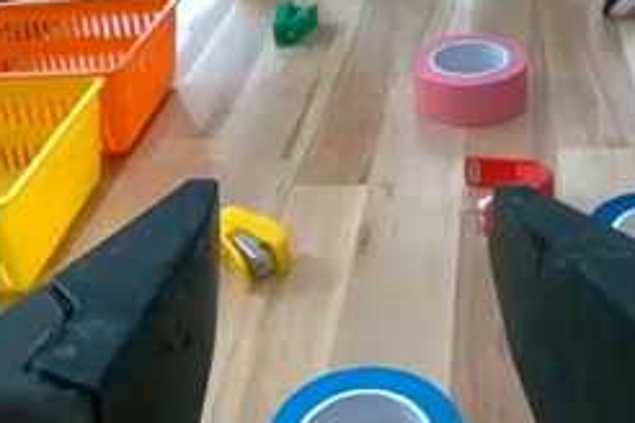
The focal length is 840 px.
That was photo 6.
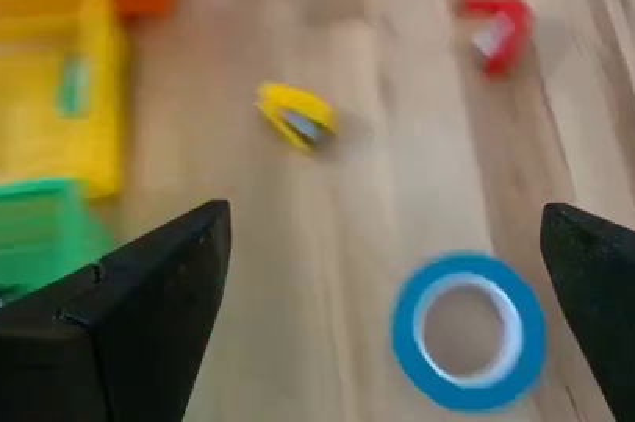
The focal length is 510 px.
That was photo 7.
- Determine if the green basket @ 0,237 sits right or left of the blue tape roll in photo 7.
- left
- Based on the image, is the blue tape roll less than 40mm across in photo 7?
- no
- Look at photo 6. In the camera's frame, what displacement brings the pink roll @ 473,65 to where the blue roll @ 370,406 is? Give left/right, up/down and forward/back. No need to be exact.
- left by 78mm, down by 113mm and back by 201mm
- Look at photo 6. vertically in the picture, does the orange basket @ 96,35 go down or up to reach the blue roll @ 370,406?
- down
